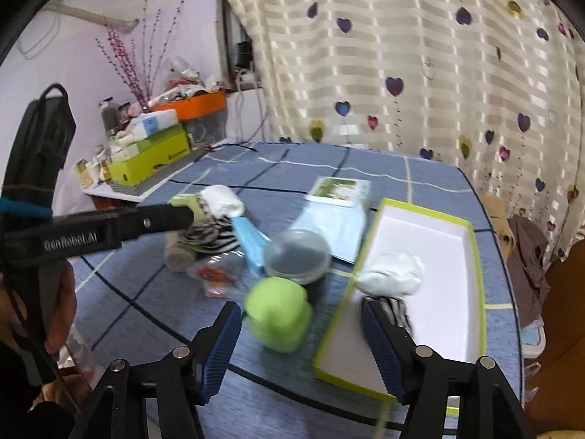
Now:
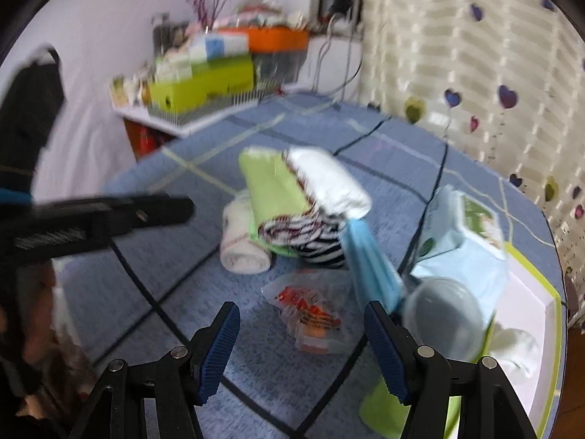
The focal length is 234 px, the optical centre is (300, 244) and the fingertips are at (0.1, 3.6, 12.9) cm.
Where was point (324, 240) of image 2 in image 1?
[224, 237]
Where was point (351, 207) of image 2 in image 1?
[229, 210]
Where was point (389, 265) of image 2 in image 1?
[262, 238]
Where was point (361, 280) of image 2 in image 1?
[247, 253]
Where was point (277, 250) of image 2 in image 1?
[197, 249]
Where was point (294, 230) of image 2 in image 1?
[199, 232]
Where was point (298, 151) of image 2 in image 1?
[207, 188]
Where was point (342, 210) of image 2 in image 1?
[224, 213]
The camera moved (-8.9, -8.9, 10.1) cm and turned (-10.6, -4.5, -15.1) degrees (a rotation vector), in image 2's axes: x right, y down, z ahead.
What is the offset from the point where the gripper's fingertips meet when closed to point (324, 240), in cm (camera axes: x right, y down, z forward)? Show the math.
In image 1: (224, 237)
Lens distortion: small
Without the rotation = (224, 237) rotated by (10.6, 4.5, 15.1) degrees = (252, 176)
Disparity in x = 252 - 324 = -72 px
Pixels from centre = 252 - 300 = -48 px
Depth = (focal length * move right - pixels from centre * move ahead) / disparity = (234 * (-8.9) - (-48) * 10.1) / (-72) = (-2082.6 - (-484.8)) / (-72) = -1597.8 / (-72) = 22.2 cm
Right of the camera = (x - centre x) * depth / focal length = (324 - 300) * 22.2 / 234 = 2.3 cm
Down from the camera = (y - centre y) * depth / focal length = (240 - 244) * 22.2 / 234 = -0.4 cm
Offset = (right, down, depth) - fingertips = (2.3, -0.4, 22.2) - (0.1, 3.6, 12.9) = (2.2, -4.0, 9.3) cm
Between the fingers? no
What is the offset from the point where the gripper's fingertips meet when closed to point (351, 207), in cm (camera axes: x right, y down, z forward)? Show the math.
In image 1: (229, 210)
Lens distortion: small
Without the rotation = (229, 210) rotated by (10.6, 4.5, 15.1) degrees = (263, 150)
Disparity in x = 263 - 351 = -88 px
Pixels from centre = 263 - 300 = -37 px
Depth = (focal length * move right - pixels from centre * move ahead) / disparity = (234 * (-8.9) - (-37) * 10.1) / (-88) = (-2082.6 - (-373.7)) / (-88) = -1708.9 / (-88) = 19.4 cm
Right of the camera = (x - centre x) * depth / focal length = (351 - 300) * 19.4 / 234 = 4.2 cm
Down from the camera = (y - centre y) * depth / focal length = (207 - 244) * 19.4 / 234 = -3.1 cm
Offset = (right, down, depth) - fingertips = (4.2, -3.1, 19.4) - (0.1, 3.6, 12.9) = (4.1, -6.7, 6.5) cm
Between the fingers? no
